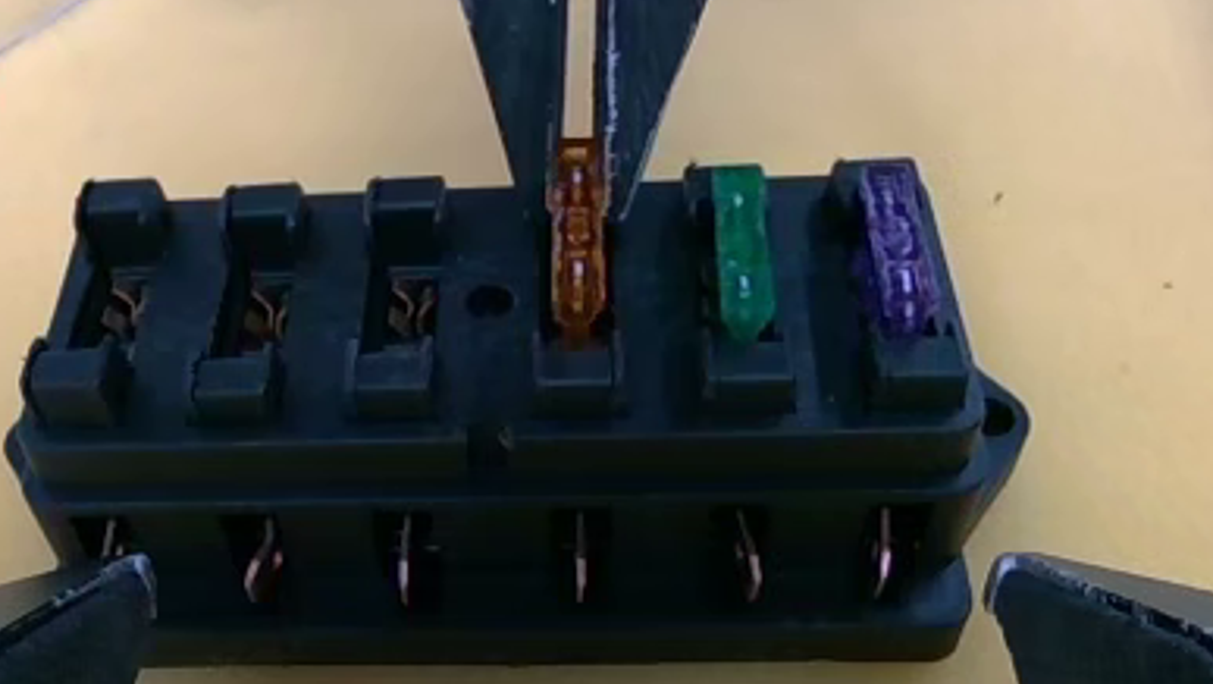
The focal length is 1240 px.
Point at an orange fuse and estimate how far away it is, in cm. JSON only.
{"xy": [575, 274], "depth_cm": 11.1}
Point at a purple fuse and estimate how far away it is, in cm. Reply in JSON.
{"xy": [885, 249], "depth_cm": 11.1}
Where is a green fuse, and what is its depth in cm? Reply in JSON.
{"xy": [728, 255], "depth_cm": 11.1}
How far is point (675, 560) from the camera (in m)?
0.120
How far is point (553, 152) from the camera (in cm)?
11.4
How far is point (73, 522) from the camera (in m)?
0.121
